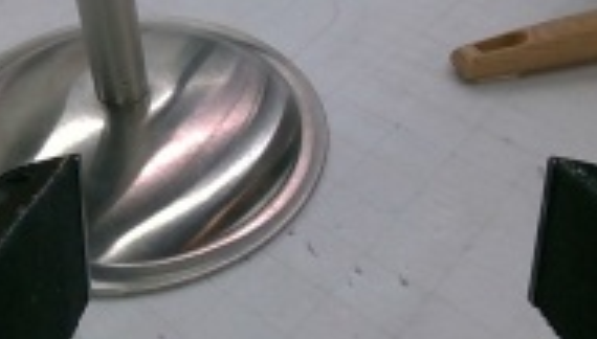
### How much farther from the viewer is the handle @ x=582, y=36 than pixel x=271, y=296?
Approximately 3.4 in

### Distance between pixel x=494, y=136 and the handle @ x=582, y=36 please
Approximately 2.6 in

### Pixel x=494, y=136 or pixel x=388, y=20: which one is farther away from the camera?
Pixel x=388, y=20

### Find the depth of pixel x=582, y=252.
Approximately 3.8 in

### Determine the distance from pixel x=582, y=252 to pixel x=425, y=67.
Approximately 8.1 in

